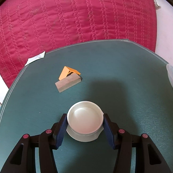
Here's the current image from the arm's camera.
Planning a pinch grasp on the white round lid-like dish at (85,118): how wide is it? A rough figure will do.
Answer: About 0.05 m.
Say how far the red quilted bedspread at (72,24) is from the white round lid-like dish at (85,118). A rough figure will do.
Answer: About 0.59 m.
